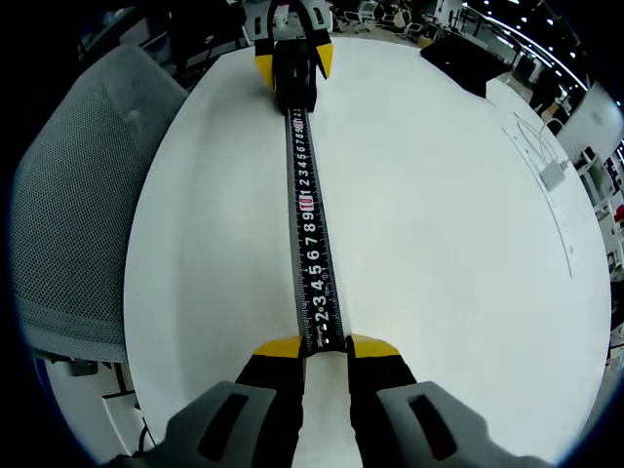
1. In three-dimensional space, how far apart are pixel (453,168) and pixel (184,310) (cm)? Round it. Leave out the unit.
29
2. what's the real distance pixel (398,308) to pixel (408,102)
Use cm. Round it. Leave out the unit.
27
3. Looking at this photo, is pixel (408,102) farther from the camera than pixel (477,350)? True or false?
true
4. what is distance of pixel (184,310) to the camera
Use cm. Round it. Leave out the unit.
13
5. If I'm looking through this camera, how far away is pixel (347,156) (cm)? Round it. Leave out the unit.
18
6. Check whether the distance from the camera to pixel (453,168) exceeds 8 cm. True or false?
true
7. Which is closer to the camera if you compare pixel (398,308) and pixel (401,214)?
pixel (398,308)
